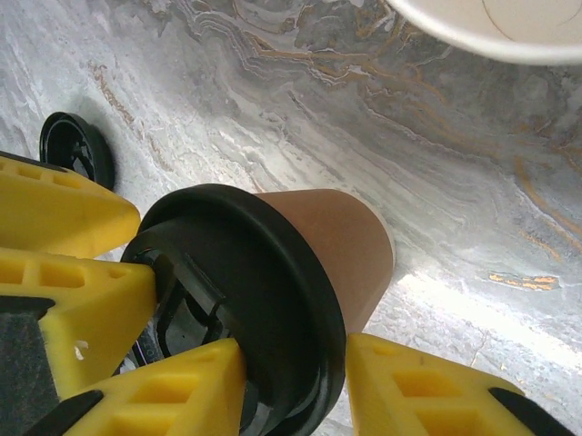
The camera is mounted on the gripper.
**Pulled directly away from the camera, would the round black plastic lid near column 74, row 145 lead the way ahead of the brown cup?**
yes

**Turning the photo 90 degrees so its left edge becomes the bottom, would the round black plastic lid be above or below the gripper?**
below

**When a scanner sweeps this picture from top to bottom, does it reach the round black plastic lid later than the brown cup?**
no

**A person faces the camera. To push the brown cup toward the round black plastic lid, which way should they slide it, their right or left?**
right

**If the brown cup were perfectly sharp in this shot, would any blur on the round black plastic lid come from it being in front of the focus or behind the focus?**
behind the focus

